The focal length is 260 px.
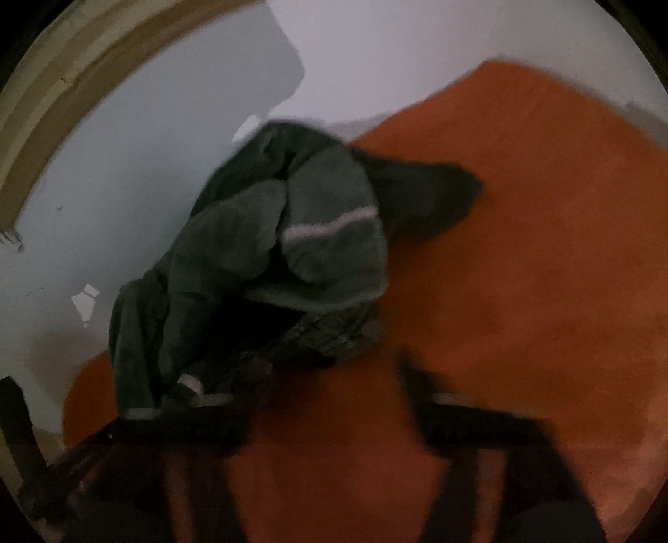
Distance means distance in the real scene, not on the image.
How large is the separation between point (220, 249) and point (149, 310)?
0.391 ft

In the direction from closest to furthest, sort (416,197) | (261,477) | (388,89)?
(261,477) < (416,197) < (388,89)

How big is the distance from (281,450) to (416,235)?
0.885ft

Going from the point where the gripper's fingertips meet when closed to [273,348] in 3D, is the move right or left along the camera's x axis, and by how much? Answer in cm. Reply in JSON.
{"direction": "left", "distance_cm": 5.0}

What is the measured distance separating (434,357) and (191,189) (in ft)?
1.333

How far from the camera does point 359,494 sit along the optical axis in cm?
16.1

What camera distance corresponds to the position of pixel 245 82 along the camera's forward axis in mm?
290

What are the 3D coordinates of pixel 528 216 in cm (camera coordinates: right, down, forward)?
(25.4, -8.6, 25.7)

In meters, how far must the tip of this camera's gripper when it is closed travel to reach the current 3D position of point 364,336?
0.093

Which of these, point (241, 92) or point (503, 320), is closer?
point (503, 320)

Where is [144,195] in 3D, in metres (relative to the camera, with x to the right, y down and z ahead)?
(-0.291, -0.133, 0.301)

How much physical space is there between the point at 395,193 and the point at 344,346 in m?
0.165

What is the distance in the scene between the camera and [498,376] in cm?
18.1

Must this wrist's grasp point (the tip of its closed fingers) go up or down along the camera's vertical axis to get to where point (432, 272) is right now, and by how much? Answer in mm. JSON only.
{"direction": "up", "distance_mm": 47}

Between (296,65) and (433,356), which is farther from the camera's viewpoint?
(296,65)

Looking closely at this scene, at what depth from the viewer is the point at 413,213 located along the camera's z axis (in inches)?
10.00

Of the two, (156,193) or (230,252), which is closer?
(230,252)

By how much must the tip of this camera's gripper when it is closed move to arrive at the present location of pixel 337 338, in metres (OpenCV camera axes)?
(0.002, 0.009, 0.080)

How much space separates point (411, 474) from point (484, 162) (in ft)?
1.410

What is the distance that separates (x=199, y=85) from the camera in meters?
0.253

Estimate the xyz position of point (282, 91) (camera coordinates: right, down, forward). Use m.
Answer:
(-0.084, -0.312, 0.331)

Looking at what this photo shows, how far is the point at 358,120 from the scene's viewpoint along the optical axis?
0.443 meters

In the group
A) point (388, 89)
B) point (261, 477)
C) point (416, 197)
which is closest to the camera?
point (261, 477)

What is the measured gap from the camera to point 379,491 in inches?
6.24

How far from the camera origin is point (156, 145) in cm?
27.0

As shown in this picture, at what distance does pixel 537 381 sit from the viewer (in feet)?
0.538

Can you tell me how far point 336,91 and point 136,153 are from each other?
0.356 m
